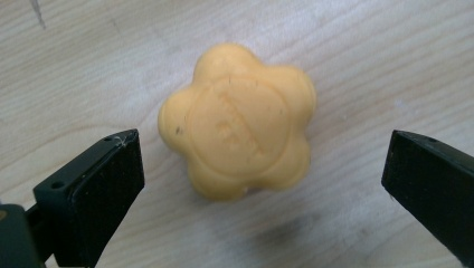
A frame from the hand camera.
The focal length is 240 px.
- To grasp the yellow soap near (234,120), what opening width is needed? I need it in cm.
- Close to 5.6 centimetres.
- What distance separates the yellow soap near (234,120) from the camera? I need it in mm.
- The camera is 90 millimetres from the yellow soap near (234,120).
